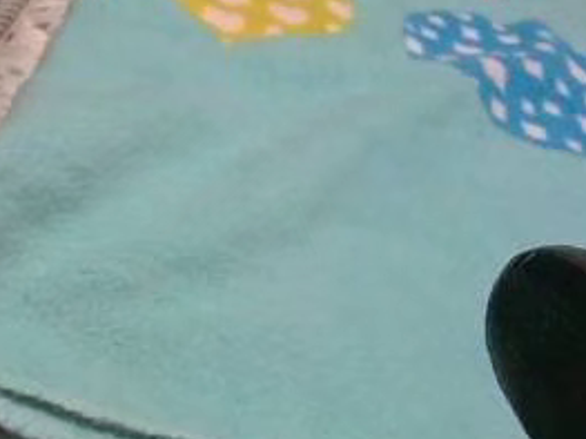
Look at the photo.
From the camera's viewpoint, is the spot at pixel (239,152) closer in than the spot at pixel (67,177)? Return a boolean. False
How far is the spot at pixel (306,143) from where the picture was taken? 36 cm
What distance is the spot at pixel (286,72) from the camera at? 40 cm
What is the Euclidean distance between the spot at pixel (547,293) and the spot at pixel (239,152)? 25 cm
The spot at pixel (547,293) and the spot at pixel (194,270): which one is nearer to the camera? The spot at pixel (547,293)
What depth does the camera see the spot at pixel (424,301) at? 32 cm
The spot at pixel (306,143) from the spot at pixel (424,301), distance? 9 cm
